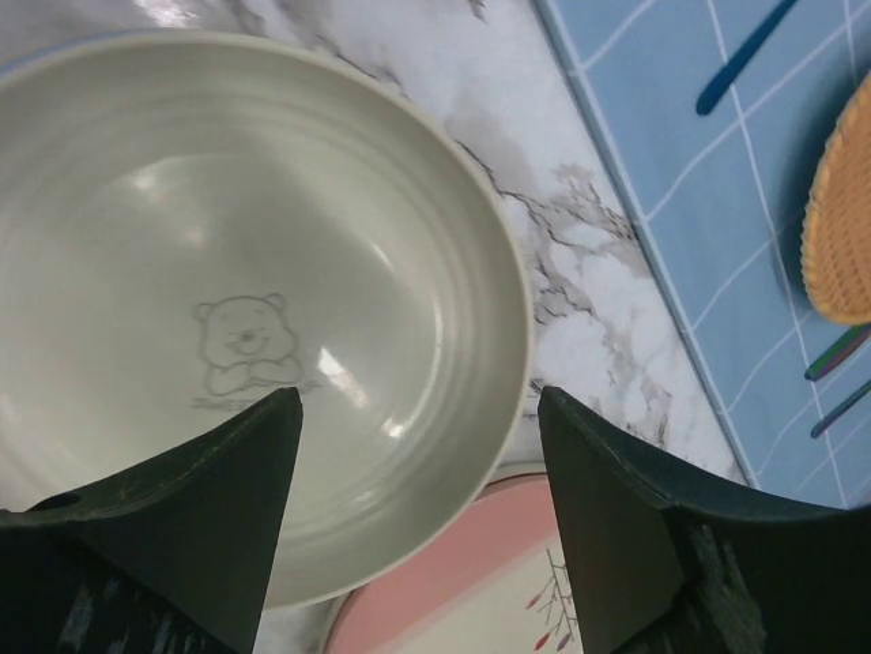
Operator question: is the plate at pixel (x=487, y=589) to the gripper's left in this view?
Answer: no
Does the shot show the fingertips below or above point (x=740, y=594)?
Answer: above
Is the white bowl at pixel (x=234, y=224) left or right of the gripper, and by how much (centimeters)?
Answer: left by 6.5
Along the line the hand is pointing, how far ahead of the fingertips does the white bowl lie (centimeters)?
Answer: 6.8
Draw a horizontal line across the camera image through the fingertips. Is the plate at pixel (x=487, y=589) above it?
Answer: no
